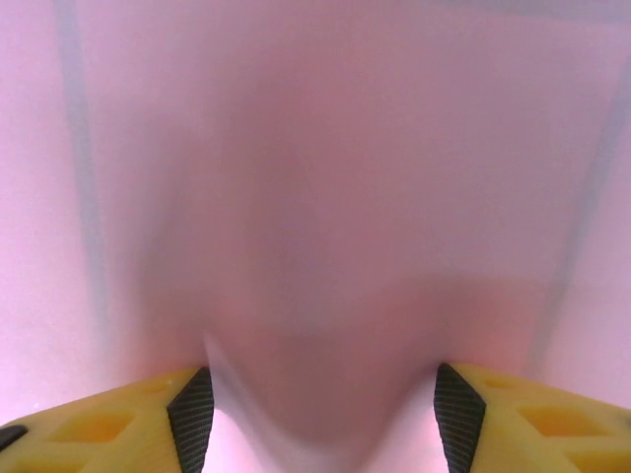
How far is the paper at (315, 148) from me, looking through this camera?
It's about 7.4 centimeters away.

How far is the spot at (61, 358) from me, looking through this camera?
It's about 9.2 centimeters away.

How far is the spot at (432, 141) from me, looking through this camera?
It's about 7.3 centimeters away.

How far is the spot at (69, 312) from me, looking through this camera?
It's about 8.8 centimeters away.

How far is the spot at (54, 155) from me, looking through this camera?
It's about 7.5 centimeters away.

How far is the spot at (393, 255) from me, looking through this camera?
It's about 8.1 centimeters away.

